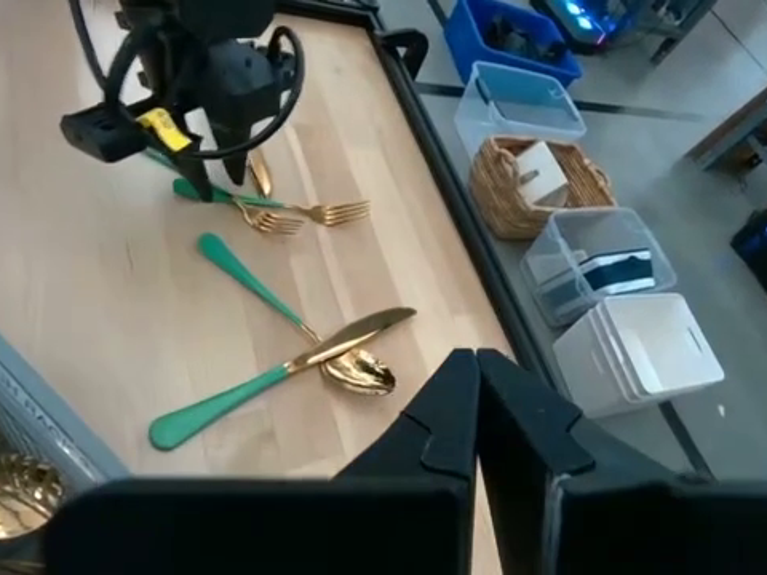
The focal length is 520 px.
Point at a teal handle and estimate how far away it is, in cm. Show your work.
Location: (176, 425)
Edge pixels: (150, 440), (287, 372)
Apparent size = √((287 − 150)² + (440 − 372)²) = 153 px
True size ≈ 10.2 cm
Distance = focal length × true size ÷ apparent size = 520 × 10.2 ÷ 153 = 34.7 cm
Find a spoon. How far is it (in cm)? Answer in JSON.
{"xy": [357, 369], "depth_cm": 41.8}
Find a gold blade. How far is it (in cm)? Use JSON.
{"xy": [363, 328], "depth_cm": 45.1}
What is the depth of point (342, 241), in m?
0.494
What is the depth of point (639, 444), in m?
1.653
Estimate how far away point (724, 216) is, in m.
2.741
